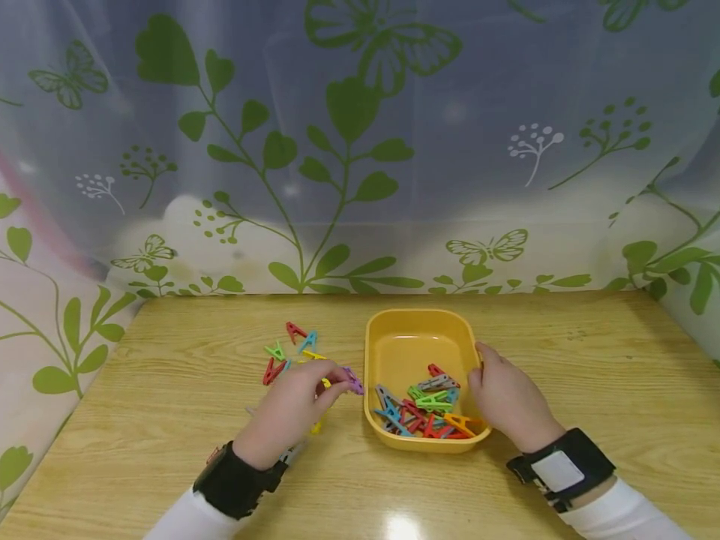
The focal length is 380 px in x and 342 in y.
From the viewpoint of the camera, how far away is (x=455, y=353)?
636mm

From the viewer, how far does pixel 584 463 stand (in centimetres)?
41.1

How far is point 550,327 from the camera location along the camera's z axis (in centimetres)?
69.8

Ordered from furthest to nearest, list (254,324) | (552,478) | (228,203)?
(254,324)
(228,203)
(552,478)

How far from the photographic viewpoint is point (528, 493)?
1.579 ft

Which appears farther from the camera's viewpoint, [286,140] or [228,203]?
[228,203]

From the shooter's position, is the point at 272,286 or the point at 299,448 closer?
the point at 299,448

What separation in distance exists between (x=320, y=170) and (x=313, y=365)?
29.4 centimetres

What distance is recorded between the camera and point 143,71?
16.79 inches

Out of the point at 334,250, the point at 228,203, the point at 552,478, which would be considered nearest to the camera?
the point at 552,478

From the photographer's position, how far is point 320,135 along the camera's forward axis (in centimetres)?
48.7

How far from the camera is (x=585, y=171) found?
1.621 ft

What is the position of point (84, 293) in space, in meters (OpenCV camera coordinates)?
(-0.468, 0.045, 0.592)

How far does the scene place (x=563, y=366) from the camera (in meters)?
0.625

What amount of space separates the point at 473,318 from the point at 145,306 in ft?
2.240

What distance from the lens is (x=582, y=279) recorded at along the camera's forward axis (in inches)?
26.28

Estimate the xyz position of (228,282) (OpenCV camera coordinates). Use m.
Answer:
(-0.262, 0.027, 0.727)

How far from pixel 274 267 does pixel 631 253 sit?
1.935ft

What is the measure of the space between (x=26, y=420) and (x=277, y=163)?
54.3 cm

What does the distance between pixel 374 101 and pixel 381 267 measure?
0.304 metres

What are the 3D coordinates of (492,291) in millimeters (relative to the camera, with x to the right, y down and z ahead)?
(245, 46, 741)

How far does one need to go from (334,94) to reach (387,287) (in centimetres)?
38.3
